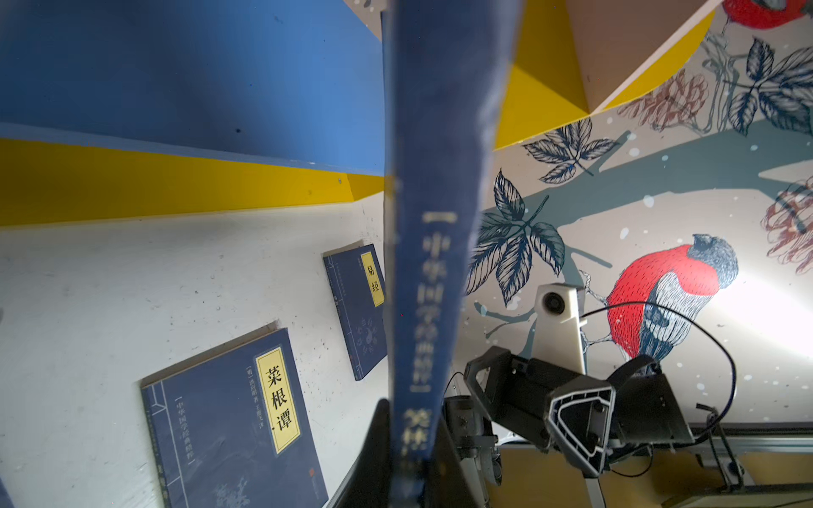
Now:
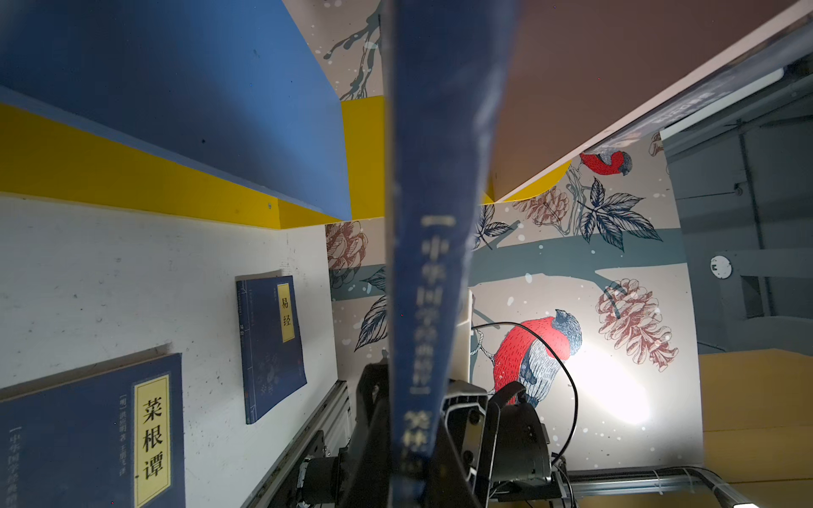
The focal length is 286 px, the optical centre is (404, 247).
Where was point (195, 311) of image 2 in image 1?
[292, 290]
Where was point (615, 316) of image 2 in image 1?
[797, 231]
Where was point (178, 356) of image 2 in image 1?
[285, 330]
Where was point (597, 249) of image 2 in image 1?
[762, 142]
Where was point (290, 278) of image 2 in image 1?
[371, 247]
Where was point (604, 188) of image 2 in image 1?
[773, 49]
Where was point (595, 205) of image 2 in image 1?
[755, 78]
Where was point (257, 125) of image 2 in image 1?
[294, 99]
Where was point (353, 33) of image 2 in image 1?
out of view
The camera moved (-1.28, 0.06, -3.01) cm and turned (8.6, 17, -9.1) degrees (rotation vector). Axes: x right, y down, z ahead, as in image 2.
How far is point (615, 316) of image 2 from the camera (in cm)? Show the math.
Same point in image 1: (797, 231)
Lens distortion: small
Without the rotation = (797, 231) rotated by (-8.6, -17, 9.1) degrees = (618, 314)
Disparity in x = 618 − 615 = 3 px, too small to triangulate
Depth ≈ 74.6 cm
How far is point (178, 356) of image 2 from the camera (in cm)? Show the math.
Same point in image 1: (285, 330)
Lens distortion: small
Without the rotation = (285, 330) rotated by (-8.6, -17, 9.1) degrees = (135, 369)
Disparity in x = 135 − 178 = -43 px
Pixels from centre = 135 − 404 = -269 px
Depth = (focal length × move right − pixels from centre × move ahead) / disparity = (286 × (-1.28) − (-269) × (-3.01)) / (-43) = (-366.08 − 809.69) / (-43) = -1175.77 / (-43) = 27.3 cm
